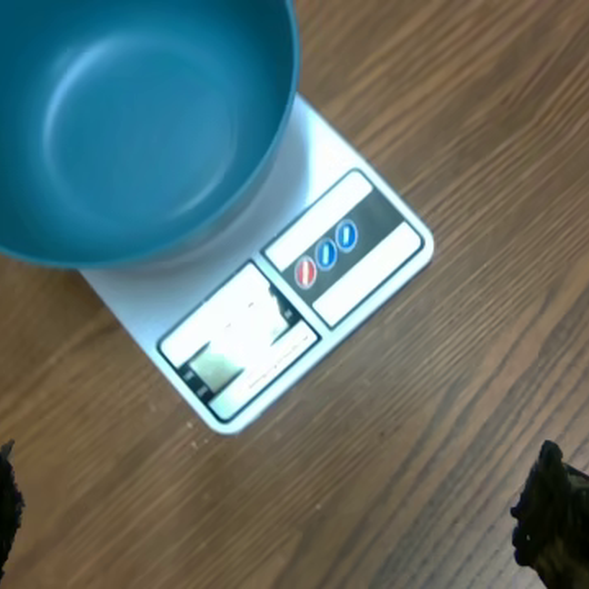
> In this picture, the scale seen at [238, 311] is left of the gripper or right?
Left
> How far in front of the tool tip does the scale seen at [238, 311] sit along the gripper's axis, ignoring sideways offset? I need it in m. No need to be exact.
0.17 m
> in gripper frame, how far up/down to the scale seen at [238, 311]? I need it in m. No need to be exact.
0.06 m down
